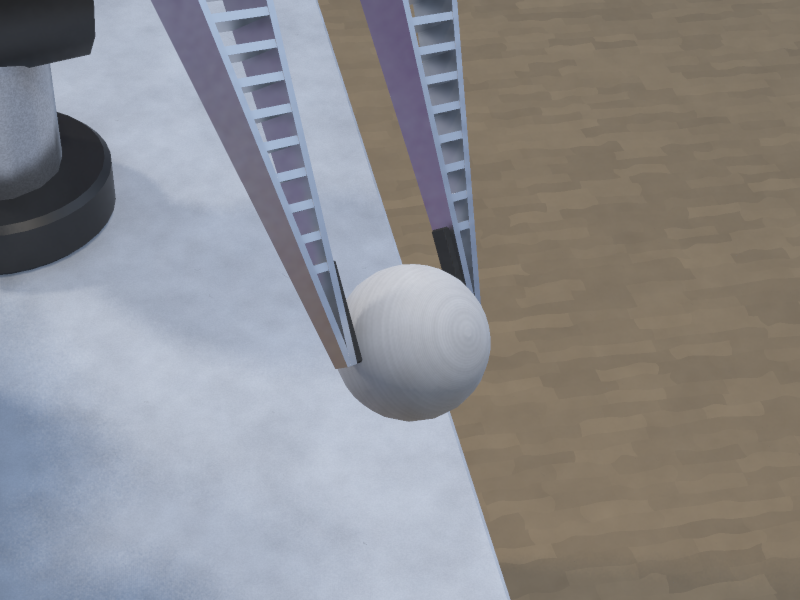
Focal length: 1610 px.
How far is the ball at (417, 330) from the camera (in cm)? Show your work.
Actual size ≈ 4.2 cm
Edge pixels: (407, 421), (425, 265)
Size in pixels = √((425 − 407)² + (421 − 265)²) = 157 px
Distance = focal length × actual size / size in pixels = 1610 × 4.2 / 157 = 43.1 cm
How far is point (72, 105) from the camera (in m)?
1.105
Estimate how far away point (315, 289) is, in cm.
41.3
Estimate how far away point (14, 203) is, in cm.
95.1
